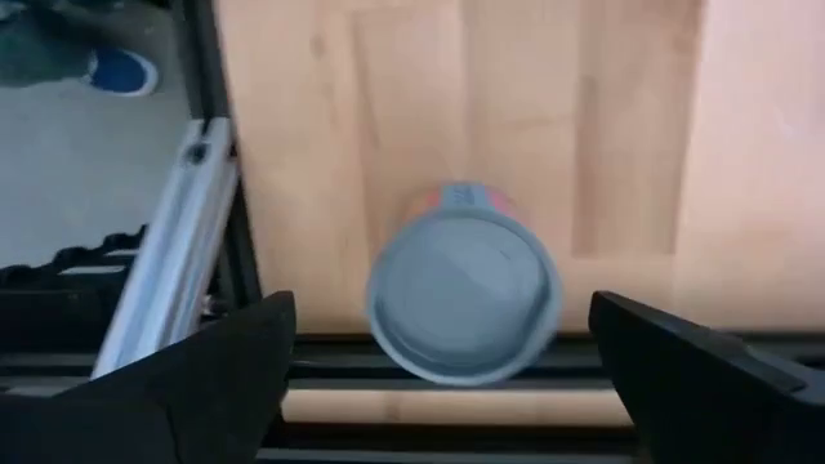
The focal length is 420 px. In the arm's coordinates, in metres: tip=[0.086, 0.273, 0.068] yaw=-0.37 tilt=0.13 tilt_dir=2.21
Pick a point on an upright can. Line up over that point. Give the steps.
Upright can: at (464, 299)
Where the gripper would land: (450, 252)
Offset right in the picture: about 0.007 m
Offset up in the picture: about -0.018 m
Picture right, in the arm's axes = (cos(yaw), sin(yaw)) = (cos(-0.37), sin(-0.37)) = (0.932, -0.362)
Picture up, in the arm's axes = (-sin(yaw), cos(yaw)) = (0.362, 0.932)
Move = offset right * picture right + offset up * picture up = 0.007 * (0.932, -0.362) + (-0.018) * (0.362, 0.932) = (0.000, -0.019) m
Target = tip + move = (0.086, 0.273) + (0.000, -0.019) = (0.086, 0.254) m
Length of the move = sqrt(0.000^2 + (-0.019)^2) = 0.019 m
Lined up already (within 0.02 m)? 0.019 < 0.02, so yes
